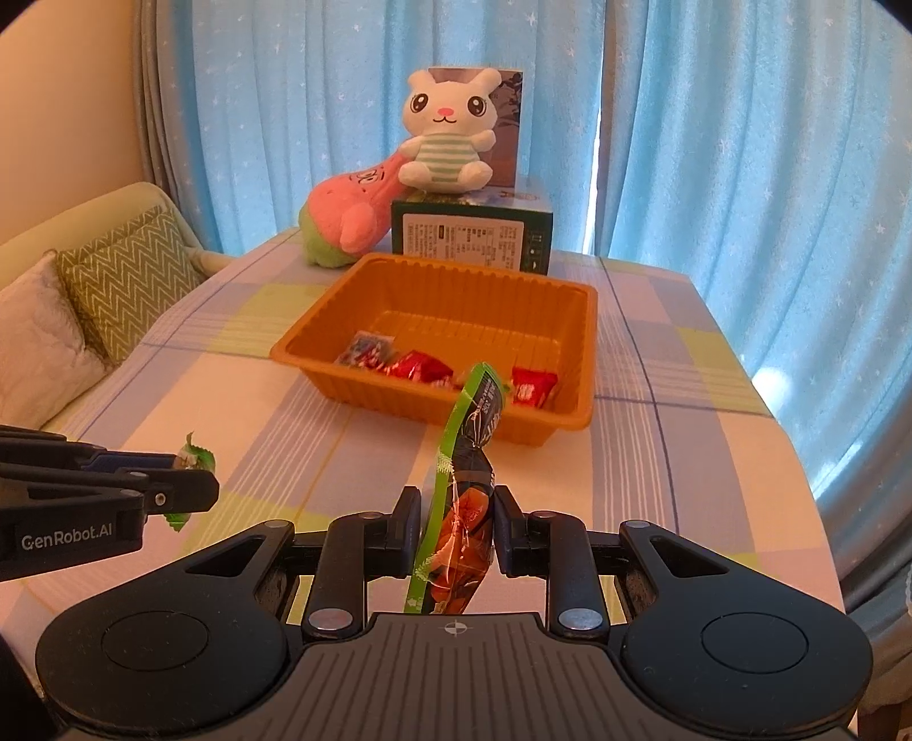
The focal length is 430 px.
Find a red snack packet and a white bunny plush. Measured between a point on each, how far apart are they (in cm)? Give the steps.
Red snack packet: at (533, 387), depth ≈ 37.7 cm
White bunny plush: at (451, 119), depth ≈ 45.8 cm
Gap in the image plane ≈ 34.9 cm
Depth gap = 45.8 − 37.7 = 8.1 cm
Distance = √(gap in the image plane² + depth gap²) = √(34.9² + 8.1²) = 35.8 cm
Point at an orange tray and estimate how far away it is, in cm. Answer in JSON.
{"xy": [463, 314], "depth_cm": 49.8}
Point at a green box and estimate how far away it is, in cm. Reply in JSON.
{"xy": [492, 227], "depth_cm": 50.7}
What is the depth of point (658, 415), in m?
0.399
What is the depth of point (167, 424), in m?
0.366
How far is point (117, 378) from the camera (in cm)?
41.8
